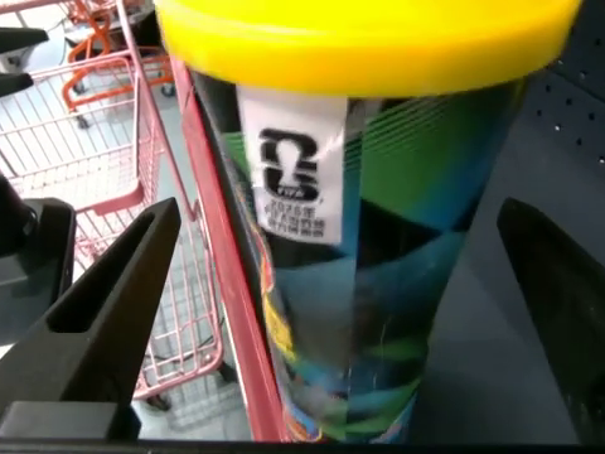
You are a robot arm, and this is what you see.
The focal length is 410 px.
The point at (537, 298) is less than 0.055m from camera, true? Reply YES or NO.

NO

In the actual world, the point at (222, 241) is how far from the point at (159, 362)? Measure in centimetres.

99.1

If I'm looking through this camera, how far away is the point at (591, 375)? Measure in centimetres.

8.1

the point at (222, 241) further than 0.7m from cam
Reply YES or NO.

NO

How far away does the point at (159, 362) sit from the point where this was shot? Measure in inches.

46.0

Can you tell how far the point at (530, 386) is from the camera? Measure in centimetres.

22.4

